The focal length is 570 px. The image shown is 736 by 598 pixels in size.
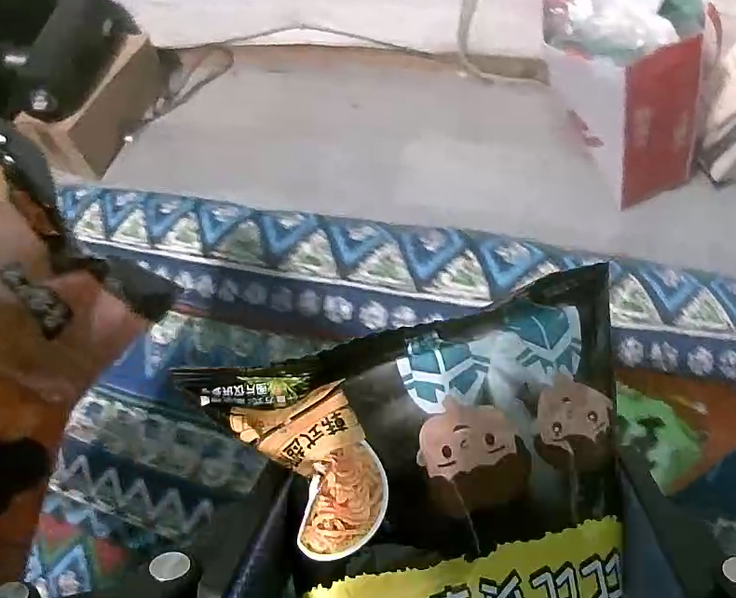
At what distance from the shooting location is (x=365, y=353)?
0.100 metres

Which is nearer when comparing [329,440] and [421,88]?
[329,440]

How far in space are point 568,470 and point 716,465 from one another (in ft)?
0.544

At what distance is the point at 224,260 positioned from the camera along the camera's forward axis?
279mm

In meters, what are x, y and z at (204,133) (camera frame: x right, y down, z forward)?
(-0.269, -0.264, 0.879)

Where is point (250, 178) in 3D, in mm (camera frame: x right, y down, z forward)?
(-175, -175, 821)

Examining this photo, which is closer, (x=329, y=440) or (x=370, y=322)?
(x=329, y=440)

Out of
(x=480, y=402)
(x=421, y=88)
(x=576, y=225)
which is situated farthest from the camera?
(x=421, y=88)

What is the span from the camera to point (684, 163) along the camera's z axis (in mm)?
623

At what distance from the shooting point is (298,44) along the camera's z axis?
882 mm

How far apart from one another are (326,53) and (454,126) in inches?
10.86

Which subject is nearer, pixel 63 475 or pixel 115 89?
pixel 63 475

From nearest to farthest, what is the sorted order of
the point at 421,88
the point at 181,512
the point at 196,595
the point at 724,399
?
the point at 196,595 → the point at 724,399 → the point at 181,512 → the point at 421,88

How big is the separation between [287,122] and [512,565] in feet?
2.751

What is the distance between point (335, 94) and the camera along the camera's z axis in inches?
33.63

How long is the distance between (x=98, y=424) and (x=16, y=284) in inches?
6.10

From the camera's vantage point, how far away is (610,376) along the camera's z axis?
97mm

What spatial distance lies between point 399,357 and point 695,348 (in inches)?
6.93

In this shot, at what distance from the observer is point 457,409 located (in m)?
0.096

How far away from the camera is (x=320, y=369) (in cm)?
10.0

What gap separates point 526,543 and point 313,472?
3.8cm

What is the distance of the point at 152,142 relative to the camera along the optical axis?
0.900m

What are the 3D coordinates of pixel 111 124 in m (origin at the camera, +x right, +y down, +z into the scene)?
(-0.440, -0.290, 0.873)
